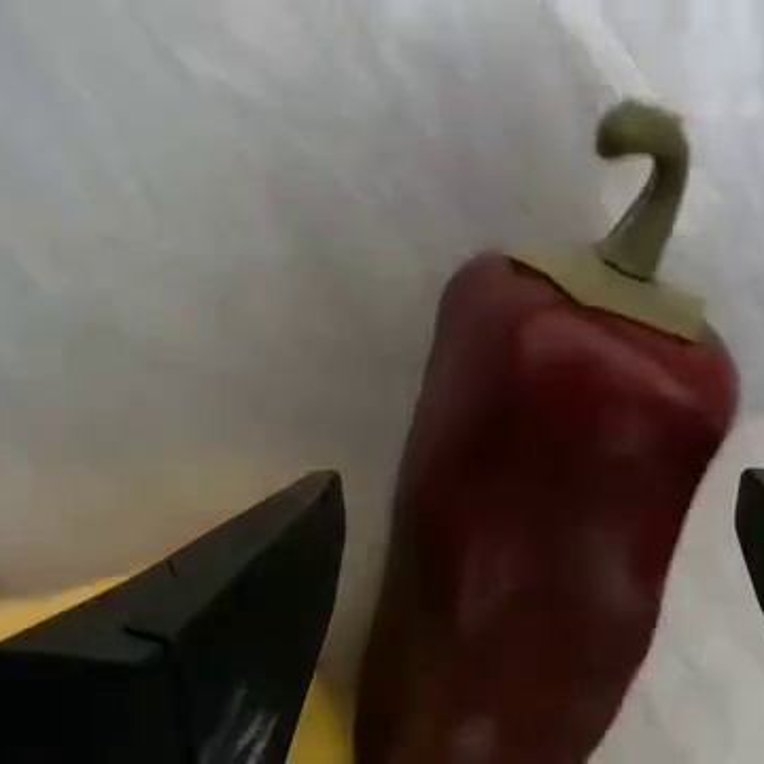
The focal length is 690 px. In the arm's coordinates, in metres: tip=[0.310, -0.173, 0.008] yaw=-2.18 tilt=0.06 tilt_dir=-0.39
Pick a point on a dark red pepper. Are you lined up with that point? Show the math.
Dark red pepper: at (565, 489)
Where the gripper would land: (542, 504)
Gap right in the image ≈ 0.001 m
Gap up in the image ≈ 0.015 m
Image right, in the arm's axes = (cos(yaw), sin(yaw)) = (cos(-2.18), sin(-2.18)) = (-0.572, -0.820)
Image up, in the arm's axes = (-sin(yaw), cos(yaw)) = (0.820, -0.572)
Move = gap right × image right + gap up × image up = 0.001 × (-0.572, -0.820) + 0.015 × (0.820, -0.572) = (0.012, -0.009) m
New position = tip + move = (0.310, -0.173) + (0.012, -0.009) = (0.322, -0.182) m
Distance to move = √(0.012² + (-0.009)²) = 0.015 m
Lined up (within 0.02 m)? 0.015 < 0.02, so yes
